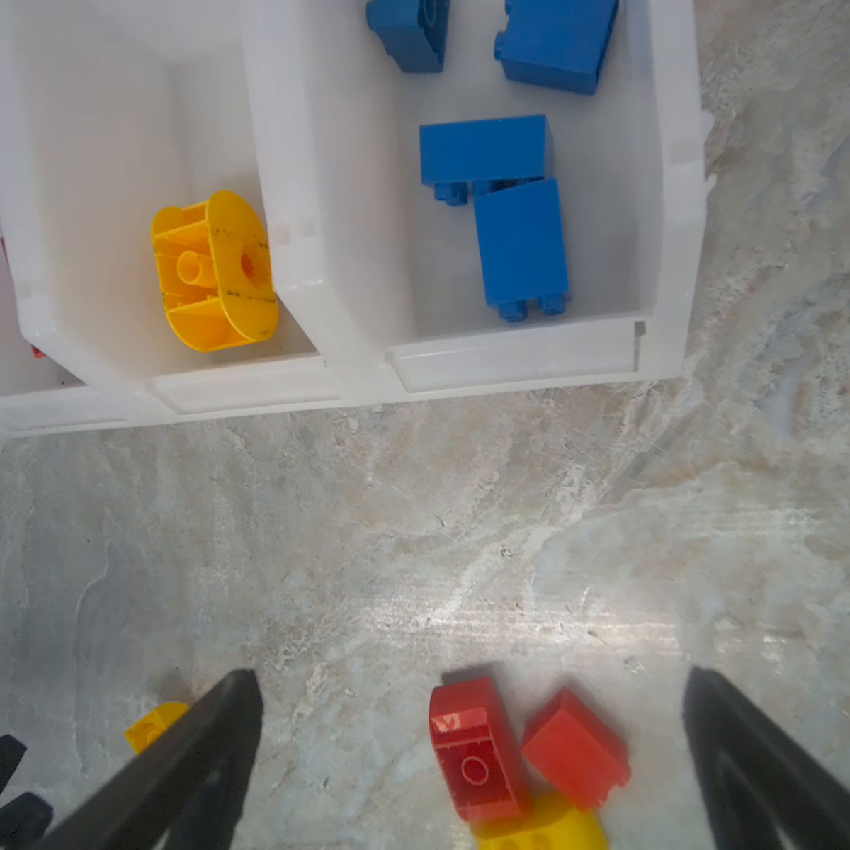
If the image is covered over from the bottom upward, is the small red studded plastic brick @ [572, 748] hidden before the small blue brick @ [402, 27]?
Answer: Yes
Which would a vertical shutter slit moving right-to-left across the frame expose last, the small red studded plastic brick @ [572, 748] or the small blue brick @ [402, 27]?
Answer: The small blue brick
To bring the tall blue brick @ [553, 42] into the middle of the view after focusing on the small blue brick @ [402, 27], should I tell the operator to pan right or left?
Answer: Right
